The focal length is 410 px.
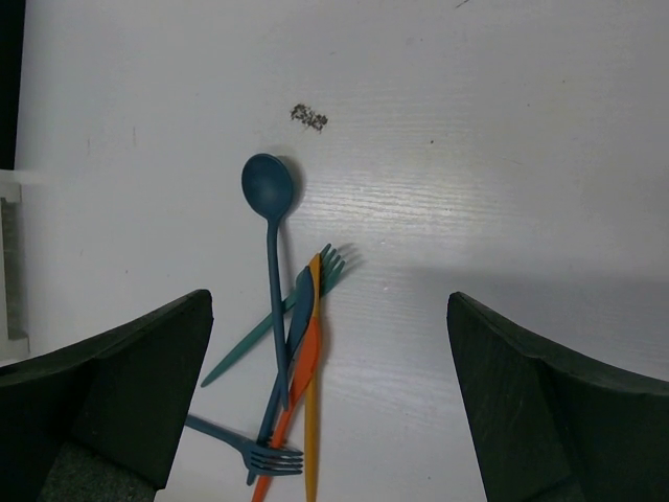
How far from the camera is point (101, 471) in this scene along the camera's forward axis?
3.28 inches

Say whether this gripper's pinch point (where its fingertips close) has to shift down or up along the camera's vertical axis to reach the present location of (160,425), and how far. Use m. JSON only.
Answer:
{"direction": "down", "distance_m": 0.028}

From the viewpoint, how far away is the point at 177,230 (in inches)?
13.22

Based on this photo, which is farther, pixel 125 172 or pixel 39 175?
pixel 39 175

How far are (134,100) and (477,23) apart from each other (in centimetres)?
28.1

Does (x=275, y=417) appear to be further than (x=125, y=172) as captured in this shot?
No

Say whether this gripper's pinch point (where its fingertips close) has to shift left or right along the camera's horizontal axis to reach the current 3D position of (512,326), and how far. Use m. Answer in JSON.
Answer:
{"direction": "right", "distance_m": 0.050}

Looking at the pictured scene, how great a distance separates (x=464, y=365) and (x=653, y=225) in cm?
13.9

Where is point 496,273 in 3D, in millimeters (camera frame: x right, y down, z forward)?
(85, 14, 229)

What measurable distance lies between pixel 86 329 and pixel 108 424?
38.2cm

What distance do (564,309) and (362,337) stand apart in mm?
121

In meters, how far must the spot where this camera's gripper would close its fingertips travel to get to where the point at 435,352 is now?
0.124

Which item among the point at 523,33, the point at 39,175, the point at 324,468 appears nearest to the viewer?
the point at 523,33

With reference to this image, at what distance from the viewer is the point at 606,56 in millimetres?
198

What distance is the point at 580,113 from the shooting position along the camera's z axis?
8.06 inches

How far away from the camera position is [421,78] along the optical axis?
238mm

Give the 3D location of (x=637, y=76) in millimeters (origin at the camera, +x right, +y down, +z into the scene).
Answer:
(140, -82, 193)

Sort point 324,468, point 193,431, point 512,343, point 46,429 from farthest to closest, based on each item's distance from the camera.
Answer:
point 193,431
point 324,468
point 512,343
point 46,429

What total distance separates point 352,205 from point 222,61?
15.2 cm

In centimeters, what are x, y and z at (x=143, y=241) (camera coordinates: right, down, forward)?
(-17.4, -0.6, 35.5)

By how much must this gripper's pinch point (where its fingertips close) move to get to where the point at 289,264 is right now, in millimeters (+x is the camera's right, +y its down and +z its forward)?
(-33, -8, 140)

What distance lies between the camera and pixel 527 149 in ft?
0.711

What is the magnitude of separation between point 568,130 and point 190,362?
0.205 m

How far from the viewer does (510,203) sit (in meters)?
0.223

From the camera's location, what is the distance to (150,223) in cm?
35.0

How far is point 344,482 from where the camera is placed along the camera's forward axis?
11.17 inches

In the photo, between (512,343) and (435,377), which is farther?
(435,377)
